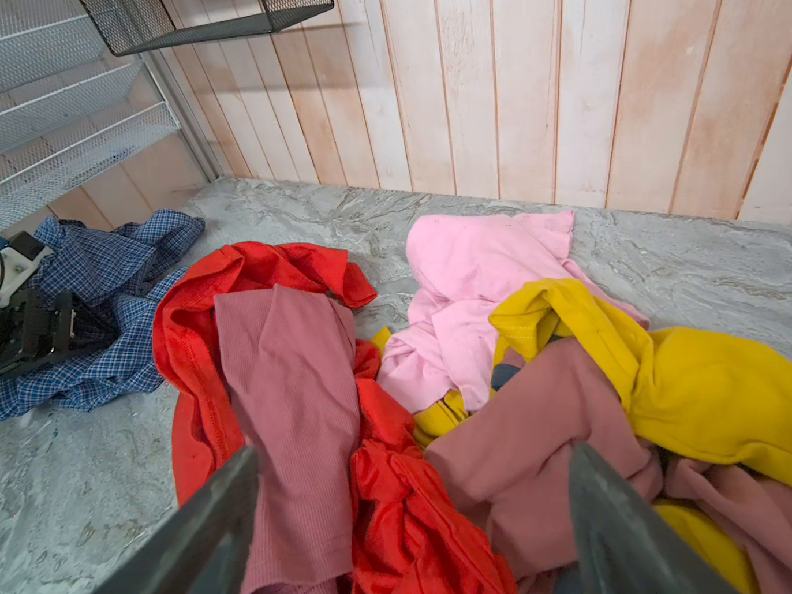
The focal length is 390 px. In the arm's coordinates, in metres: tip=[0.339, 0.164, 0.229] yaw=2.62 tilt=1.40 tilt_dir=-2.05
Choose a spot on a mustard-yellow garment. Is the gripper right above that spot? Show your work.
Mustard-yellow garment: pixel (717, 400)
Where the gripper would land: below the picture
Offset right in the picture ≈ 0.152 m
Offset up in the picture ≈ 0.080 m
Picture right, in the arm's axes = (cos(yaw), sin(yaw)) = (cos(2.62), sin(2.62)) = (-0.867, 0.498)
Picture up, in the arm's axes = (-sin(yaw), cos(yaw)) = (-0.498, -0.867)
Move = offset right × picture right + offset up × picture up = 0.152 × (-0.867, 0.498) + 0.080 × (-0.498, -0.867) = (-0.172, 0.006) m
Goal = tip + move = (0.339, 0.164) + (-0.172, 0.006) = (0.167, 0.170) m
Distance to move = √((-0.172)² + 0.006²) = 0.172 m
Lined up (within 0.02 m)? 0.172 ≥ 0.02, so no
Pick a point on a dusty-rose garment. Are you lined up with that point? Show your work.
Dusty-rose garment: pixel (286, 330)
Where the gripper would land: below the picture
Offset right in the picture ≈ -0.138 m
Offset up in the picture ≈ 0.185 m
Picture right, in the arm's axes = (cos(yaw), sin(yaw)) = (cos(2.62), sin(2.62)) = (-0.867, 0.498)
Picture up, in the arm's axes = (-sin(yaw), cos(yaw)) = (-0.498, -0.867)
Move = offset right × picture right + offset up × picture up = -0.138 × (-0.867, 0.498) + 0.185 × (-0.498, -0.867) = (0.028, -0.229) m
Goal = tip + move = (0.339, 0.164) + (0.028, -0.229) = (0.367, -0.065) m
Distance to move = √(0.028² + (-0.229)²) = 0.231 m
Lined up (within 0.02 m)? 0.231 ≥ 0.02, so no
